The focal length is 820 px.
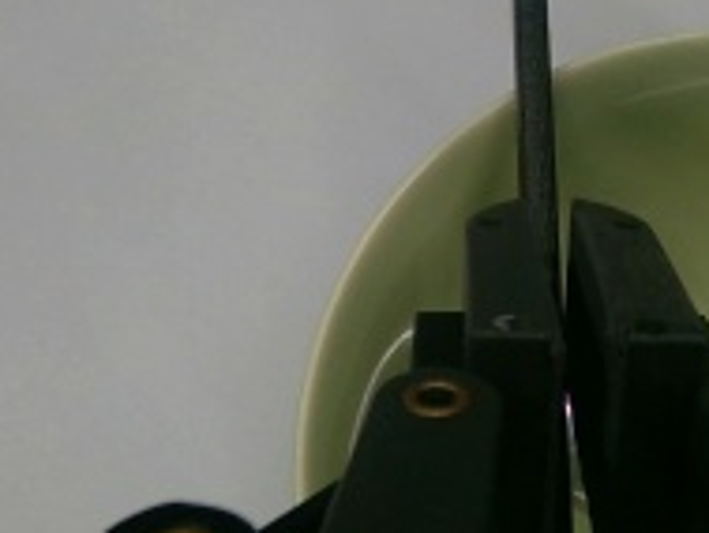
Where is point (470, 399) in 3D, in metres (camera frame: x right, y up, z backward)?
(0.010, -0.011, -0.070)

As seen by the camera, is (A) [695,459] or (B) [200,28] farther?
(B) [200,28]

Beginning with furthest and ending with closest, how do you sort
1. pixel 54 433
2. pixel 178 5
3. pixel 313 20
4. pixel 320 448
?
pixel 178 5
pixel 313 20
pixel 54 433
pixel 320 448

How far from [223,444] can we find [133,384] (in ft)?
0.102

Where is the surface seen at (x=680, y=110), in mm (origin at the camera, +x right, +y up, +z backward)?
(57, 27, -135)

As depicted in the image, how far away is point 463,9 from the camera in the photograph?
236mm

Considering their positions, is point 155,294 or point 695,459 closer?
point 695,459

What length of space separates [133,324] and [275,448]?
55 millimetres

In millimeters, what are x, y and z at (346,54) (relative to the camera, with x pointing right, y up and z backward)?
(-2, 63, -241)

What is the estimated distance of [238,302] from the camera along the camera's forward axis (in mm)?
215

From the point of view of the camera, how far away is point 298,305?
209 mm

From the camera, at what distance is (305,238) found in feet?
0.713

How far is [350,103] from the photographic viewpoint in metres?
0.233

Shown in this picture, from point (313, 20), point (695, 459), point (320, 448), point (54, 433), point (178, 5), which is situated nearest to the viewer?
point (695, 459)

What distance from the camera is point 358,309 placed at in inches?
4.98

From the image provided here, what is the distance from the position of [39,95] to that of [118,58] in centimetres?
2.8

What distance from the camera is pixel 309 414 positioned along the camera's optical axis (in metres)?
0.119

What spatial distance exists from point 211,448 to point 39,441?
0.047 meters

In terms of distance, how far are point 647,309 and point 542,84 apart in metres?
0.047

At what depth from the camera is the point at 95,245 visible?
0.238 metres

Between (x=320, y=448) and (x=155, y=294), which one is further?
(x=155, y=294)

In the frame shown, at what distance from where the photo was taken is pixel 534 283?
83 mm

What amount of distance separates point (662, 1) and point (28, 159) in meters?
0.195
